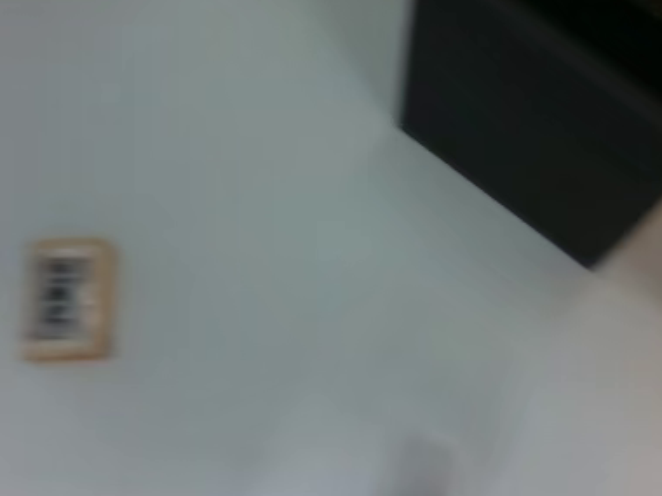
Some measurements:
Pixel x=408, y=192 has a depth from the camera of 30.3cm.
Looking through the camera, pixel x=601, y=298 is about 29.3cm away.
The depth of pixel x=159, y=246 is 30.1cm.
